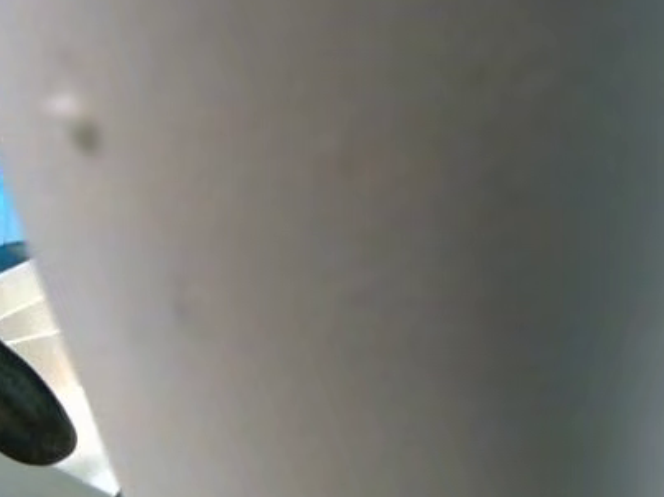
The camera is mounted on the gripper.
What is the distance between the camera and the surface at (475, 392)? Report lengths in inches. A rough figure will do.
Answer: About 2 inches.
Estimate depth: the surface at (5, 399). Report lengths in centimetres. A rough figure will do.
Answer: About 16 centimetres.
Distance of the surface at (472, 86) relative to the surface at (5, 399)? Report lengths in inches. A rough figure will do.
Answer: About 6 inches.
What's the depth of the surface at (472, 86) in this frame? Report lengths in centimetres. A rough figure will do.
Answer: About 4 centimetres.
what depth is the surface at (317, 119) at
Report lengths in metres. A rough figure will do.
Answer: About 0.04 metres.
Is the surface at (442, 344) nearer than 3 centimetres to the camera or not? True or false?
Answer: False.
